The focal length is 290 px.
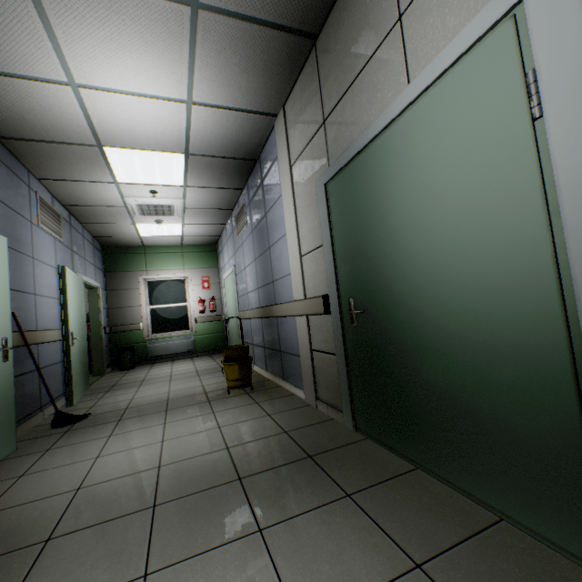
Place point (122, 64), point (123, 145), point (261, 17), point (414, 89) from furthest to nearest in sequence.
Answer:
point (123, 145)
point (122, 64)
point (261, 17)
point (414, 89)

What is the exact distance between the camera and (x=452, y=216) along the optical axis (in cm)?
142

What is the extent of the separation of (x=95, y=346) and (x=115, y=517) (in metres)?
6.32

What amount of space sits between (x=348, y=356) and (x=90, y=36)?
10.5 ft

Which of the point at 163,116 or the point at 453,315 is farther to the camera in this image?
the point at 163,116

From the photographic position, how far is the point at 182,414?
3.32 m

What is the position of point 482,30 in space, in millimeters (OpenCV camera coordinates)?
(797, -1085, 1212)

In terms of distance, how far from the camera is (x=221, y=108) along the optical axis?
316 cm

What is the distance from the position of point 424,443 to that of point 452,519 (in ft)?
1.30

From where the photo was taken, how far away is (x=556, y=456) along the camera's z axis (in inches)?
43.2

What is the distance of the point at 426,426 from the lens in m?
1.67

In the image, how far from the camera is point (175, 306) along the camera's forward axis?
8.45m

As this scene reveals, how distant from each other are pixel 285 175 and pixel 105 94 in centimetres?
188

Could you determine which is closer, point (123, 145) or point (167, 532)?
point (167, 532)

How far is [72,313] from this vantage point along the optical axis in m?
4.45

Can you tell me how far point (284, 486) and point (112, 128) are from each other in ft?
12.8

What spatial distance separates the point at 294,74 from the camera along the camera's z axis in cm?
280

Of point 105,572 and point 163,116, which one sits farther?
point 163,116

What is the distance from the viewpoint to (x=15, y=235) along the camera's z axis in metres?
3.46

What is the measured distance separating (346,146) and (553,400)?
1967mm

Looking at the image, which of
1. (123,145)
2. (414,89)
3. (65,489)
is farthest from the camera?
(123,145)

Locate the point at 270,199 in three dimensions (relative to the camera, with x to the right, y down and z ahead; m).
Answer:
(-0.28, -1.23, 3.93)

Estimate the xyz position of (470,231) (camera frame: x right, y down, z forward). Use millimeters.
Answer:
(826, -274, 1339)
